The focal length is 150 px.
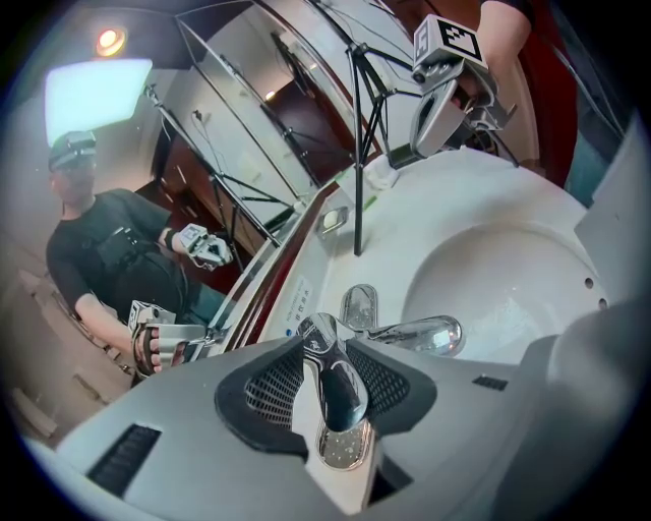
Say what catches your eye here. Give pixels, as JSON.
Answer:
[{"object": "faucet lever", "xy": [342, 400]}]

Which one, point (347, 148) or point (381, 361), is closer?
point (381, 361)

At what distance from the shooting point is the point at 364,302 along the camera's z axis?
24.8 centimetres

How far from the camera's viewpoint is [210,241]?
439 mm

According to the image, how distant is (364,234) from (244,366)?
392 millimetres

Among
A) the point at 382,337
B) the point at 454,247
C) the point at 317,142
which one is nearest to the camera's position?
the point at 382,337

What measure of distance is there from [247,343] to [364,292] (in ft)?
0.66

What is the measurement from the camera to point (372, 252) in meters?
0.34

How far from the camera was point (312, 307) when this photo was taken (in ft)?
0.94

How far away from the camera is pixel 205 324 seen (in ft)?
1.83

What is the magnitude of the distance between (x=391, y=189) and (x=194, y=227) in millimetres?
702

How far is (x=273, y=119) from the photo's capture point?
0.57 metres

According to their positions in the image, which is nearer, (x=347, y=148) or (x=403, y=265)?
(x=403, y=265)

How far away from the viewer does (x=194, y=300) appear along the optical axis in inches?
21.54

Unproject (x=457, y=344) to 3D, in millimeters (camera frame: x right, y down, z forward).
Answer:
(89, 58, 75)

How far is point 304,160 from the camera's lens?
688mm

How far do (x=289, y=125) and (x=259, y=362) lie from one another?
2.885 feet

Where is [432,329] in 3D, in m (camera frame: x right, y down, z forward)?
(0.080, 0.052, 0.093)
